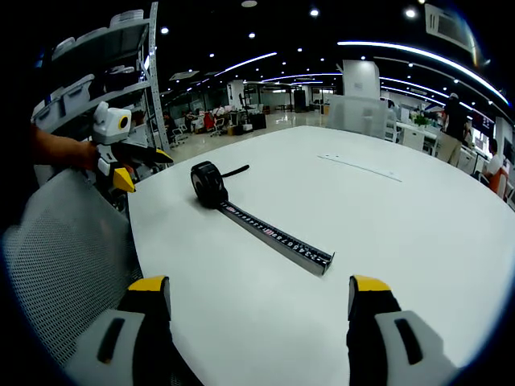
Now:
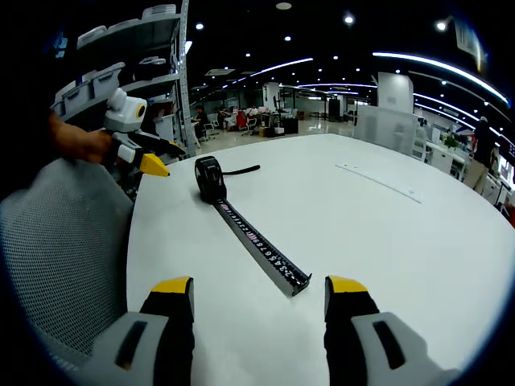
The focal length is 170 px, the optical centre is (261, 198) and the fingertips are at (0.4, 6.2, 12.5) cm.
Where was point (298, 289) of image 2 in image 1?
[326, 268]
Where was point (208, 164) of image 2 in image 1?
[208, 169]
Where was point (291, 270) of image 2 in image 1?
[315, 254]
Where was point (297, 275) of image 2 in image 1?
[321, 256]
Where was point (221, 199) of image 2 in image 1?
[224, 202]
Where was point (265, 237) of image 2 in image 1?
[282, 230]
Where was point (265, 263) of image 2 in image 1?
[290, 253]
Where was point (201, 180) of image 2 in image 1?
[200, 186]
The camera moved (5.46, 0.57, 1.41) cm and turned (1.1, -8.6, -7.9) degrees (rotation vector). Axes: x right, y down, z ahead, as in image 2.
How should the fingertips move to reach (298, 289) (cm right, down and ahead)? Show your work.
Same point in image 1: (326, 268)
Lens distortion: too large to triangulate
Depth by eye: about 15.8 cm
Right of the camera: about 3.9 cm
Down from the camera: about 9.6 cm
From the fingertips = (right, down, depth) - fingertips = (3.9, 9.6, 15.8) - (0.4, 6.2, 12.5) = (3.5, 3.4, 3.3) cm
Between the fingers? no
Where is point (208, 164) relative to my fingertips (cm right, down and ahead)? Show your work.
Same point in image 1: (208, 169)
Lens distortion: small
With the camera's turn undone = (208, 169) rotated by (-1.1, 8.6, 7.9) degrees = (239, 168)
Parallax in x = 239 - 208 = 31 px
Pixels from centre = 239 - 261 = -22 px
Depth = (focal length * move right - pixels from centre * move ahead) / parallax = (170 * 5.46 - (-22) * 1.41) / 31 = (928.2 - (-31.02)) / 31 = 959.22 / 31 = 30.9 cm
Right of the camera: about -10.0 cm
Down from the camera: about -6.5 cm
From the fingertips = (right, down, depth) - fingertips = (-10.0, -6.5, 30.9) - (0.4, 6.2, 12.5) = (-10.4, -12.7, 18.4) cm
Between the fingers? no
